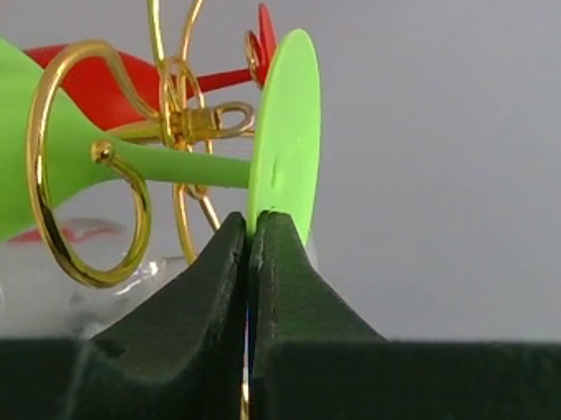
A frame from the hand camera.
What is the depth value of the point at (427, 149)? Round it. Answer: 0.60 m.
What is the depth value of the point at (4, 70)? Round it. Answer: 0.17 m.
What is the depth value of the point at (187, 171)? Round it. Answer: 0.17 m.
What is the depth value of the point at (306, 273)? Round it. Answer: 0.10 m.
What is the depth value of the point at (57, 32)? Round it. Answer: 0.58 m.
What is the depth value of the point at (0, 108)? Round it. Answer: 0.16 m.
